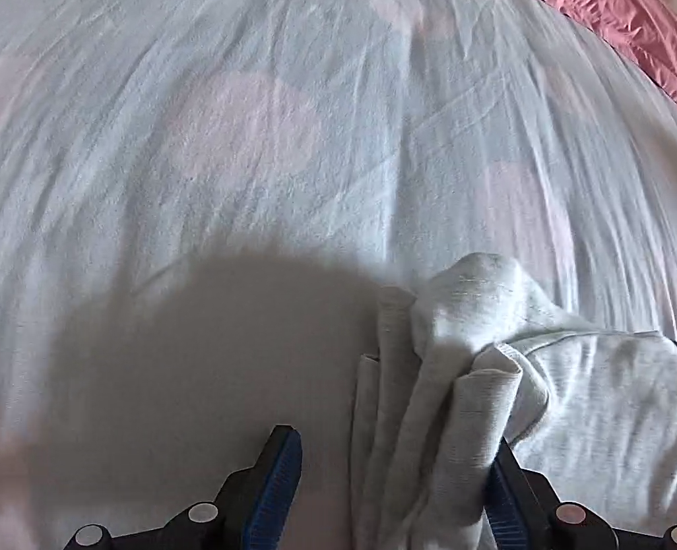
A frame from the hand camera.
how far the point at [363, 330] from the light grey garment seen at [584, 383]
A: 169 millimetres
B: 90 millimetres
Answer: B: 90 millimetres
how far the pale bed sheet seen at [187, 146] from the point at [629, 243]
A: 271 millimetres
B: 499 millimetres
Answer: A: 271 millimetres
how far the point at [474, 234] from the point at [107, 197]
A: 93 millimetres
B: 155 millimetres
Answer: B: 155 millimetres
